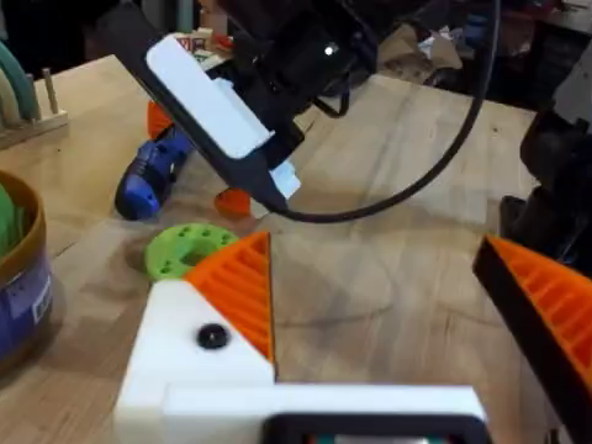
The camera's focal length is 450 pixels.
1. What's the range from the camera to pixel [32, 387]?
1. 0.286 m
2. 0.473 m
1
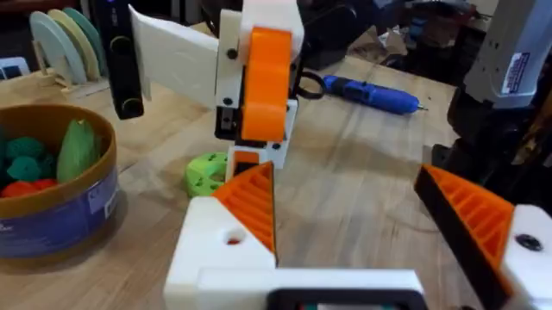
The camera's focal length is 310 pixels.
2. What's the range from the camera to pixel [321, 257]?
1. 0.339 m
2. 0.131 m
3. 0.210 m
1
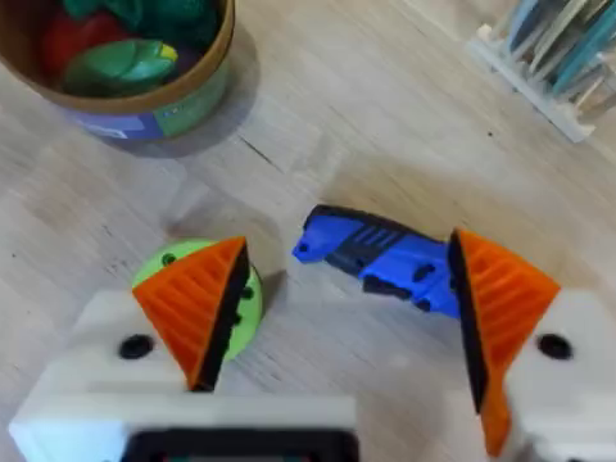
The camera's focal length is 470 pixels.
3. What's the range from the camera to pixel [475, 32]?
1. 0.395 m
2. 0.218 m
1
